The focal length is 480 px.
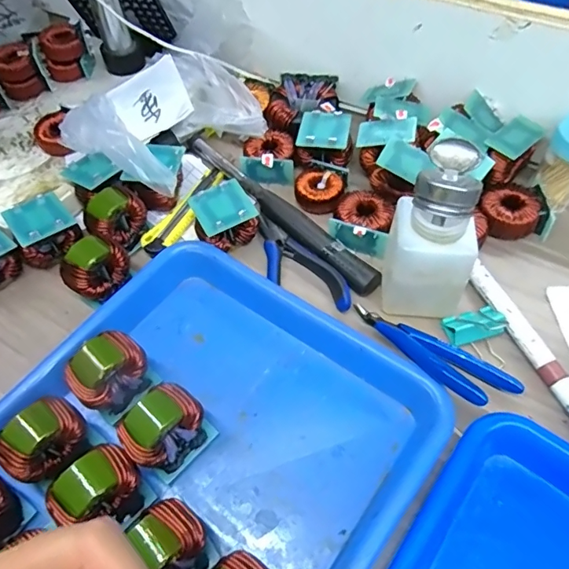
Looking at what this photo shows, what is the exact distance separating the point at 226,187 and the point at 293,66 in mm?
204

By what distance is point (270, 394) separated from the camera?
338mm

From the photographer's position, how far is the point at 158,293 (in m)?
0.383

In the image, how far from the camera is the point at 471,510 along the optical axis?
0.951 feet

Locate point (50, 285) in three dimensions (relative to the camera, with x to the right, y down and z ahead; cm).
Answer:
(-19.9, 0.1, 40.9)

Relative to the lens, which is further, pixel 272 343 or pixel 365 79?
pixel 365 79

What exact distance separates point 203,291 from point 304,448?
14.9 centimetres

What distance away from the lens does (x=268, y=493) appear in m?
0.303

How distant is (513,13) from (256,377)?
0.347 meters

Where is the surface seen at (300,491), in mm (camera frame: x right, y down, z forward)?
(10, 130, 302)

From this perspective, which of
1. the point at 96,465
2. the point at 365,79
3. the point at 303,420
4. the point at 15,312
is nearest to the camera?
the point at 96,465

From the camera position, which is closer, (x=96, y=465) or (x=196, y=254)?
(x=96, y=465)

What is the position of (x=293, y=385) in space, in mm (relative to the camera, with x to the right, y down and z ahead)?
(6, 72, 340)

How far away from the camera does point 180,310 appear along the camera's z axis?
38.2cm

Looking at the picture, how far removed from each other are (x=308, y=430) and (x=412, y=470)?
73mm

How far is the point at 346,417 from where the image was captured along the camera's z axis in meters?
0.323

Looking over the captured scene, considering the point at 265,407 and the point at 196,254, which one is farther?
the point at 196,254

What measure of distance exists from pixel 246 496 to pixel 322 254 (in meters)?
0.192

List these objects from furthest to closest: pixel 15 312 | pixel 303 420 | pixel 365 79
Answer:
pixel 365 79
pixel 15 312
pixel 303 420

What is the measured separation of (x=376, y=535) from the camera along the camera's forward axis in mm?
259

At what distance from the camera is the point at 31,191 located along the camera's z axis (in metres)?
0.432

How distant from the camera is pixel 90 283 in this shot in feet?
1.188

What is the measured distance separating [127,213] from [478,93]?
0.326 m
